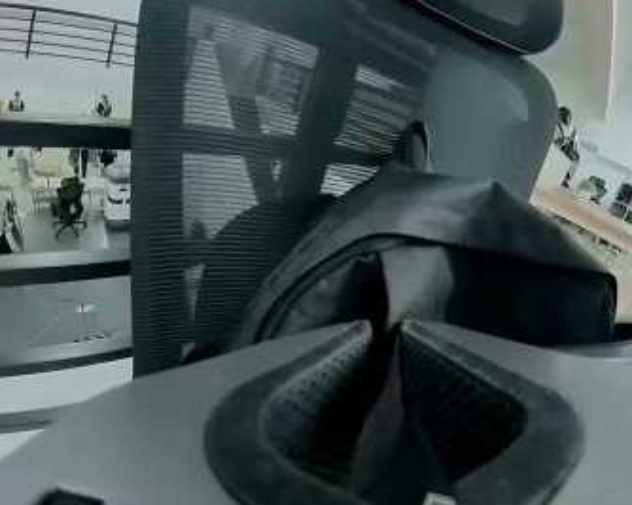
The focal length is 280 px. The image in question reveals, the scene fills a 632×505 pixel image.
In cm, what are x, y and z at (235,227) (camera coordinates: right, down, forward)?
(-6.8, -1.9, 24.8)

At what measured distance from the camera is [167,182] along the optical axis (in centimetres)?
21.8

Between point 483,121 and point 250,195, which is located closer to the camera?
point 250,195

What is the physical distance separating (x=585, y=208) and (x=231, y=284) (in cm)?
143.9

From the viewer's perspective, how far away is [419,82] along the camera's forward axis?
0.25m

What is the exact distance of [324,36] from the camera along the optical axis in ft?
0.69

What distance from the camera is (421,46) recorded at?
234 millimetres

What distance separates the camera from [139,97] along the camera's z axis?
19.0 centimetres

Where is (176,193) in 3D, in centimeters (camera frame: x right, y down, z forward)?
(-11.2, -4.2, 22.4)

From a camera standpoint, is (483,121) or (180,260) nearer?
(180,260)

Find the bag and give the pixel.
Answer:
[487, 256]

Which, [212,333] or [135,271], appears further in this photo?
[212,333]

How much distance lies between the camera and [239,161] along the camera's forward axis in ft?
0.76

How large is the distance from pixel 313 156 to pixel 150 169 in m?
0.13

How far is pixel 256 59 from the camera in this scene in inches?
8.03

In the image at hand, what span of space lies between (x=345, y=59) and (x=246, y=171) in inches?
5.34

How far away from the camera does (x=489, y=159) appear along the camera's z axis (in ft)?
0.99

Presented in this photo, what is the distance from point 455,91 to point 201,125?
0.27 meters
